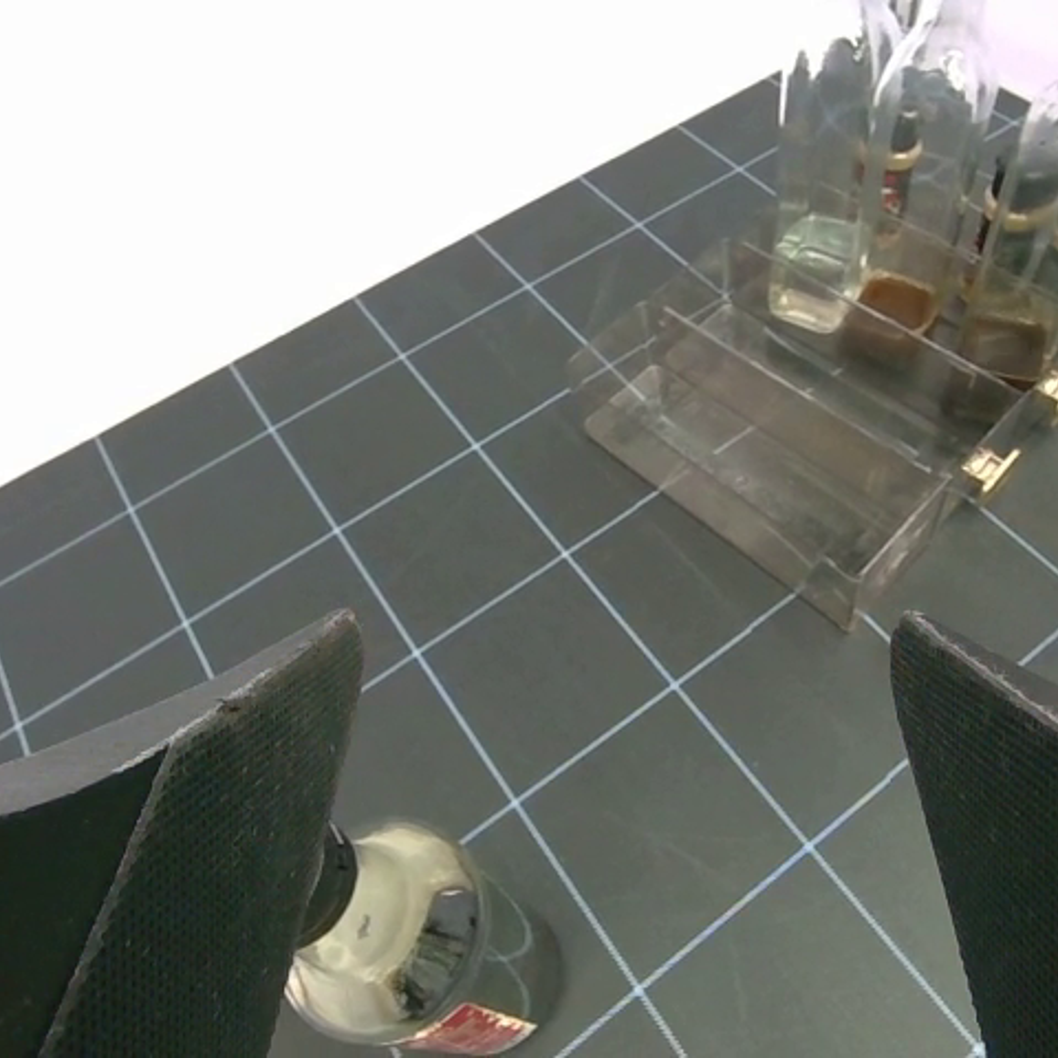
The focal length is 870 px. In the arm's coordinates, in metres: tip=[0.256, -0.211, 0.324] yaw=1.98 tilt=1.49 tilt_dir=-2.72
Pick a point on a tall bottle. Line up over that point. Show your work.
Tall bottle: pixel (847, 34)
Where the gripper would land: (697, 953)
Error right in the picture ≈ 0.103 m
Error up in the picture ≈ 0.395 m
Picture right, in the arm's axes = (cos(yaw), sin(yaw)) = (cos(1.98), sin(1.98)) = (-0.398, 0.917)
Picture up, in the arm's axes = (-sin(yaw), cos(yaw)) = (-0.917, -0.398)
Move = error right × picture right + error up × picture up = 0.103 × (-0.398, 0.917) + 0.395 × (-0.917, -0.398) = (-0.403, -0.063) m
Target = tip + move = (0.256, -0.211) + (-0.403, -0.063) = (-0.147, -0.274) m
Length of the move = √((-0.403)² + (-0.063)²) = 0.408 m
Lined up to begin with (within 0.02 m)? 0.408 ≥ 0.02, so no
